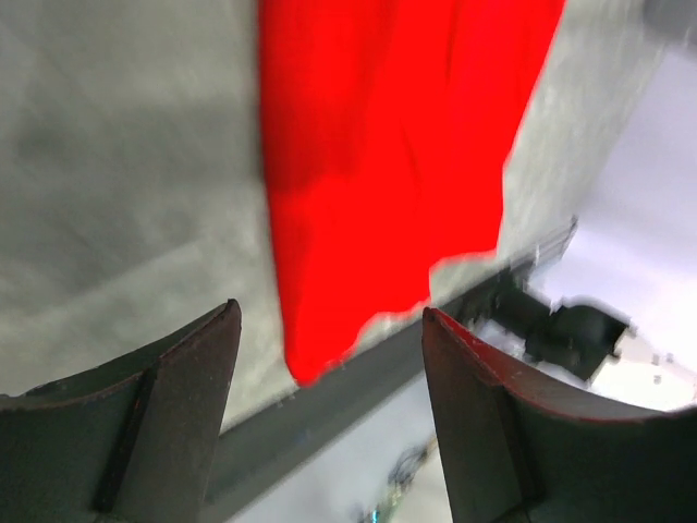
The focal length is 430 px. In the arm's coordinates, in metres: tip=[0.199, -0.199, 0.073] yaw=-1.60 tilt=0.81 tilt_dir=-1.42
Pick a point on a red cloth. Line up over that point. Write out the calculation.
Red cloth: pixel (395, 98)
Spot straight below the gripper: (223, 231)
Gap right in the picture ≈ 0.091 m
Gap up in the picture ≈ 0.037 m
Picture right, in the arm's axes = (cos(yaw), sin(yaw)) = (cos(-1.60), sin(-1.60)) = (-0.029, -1.000)
Picture up, in the arm's axes = (-sin(yaw), cos(yaw)) = (1.000, -0.029)
Move = gap right * picture right + gap up * picture up = 0.091 * (-0.029, -1.000) + 0.037 * (1.000, -0.029) = (0.034, -0.092) m
Goal = tip + move = (0.199, -0.199) + (0.034, -0.092) = (0.233, -0.291) m
Distance to move = sqrt(0.034^2 + (-0.092)^2) = 0.098 m
Lined up to begin with (within 0.02 m)? 0.098 >= 0.02, so no
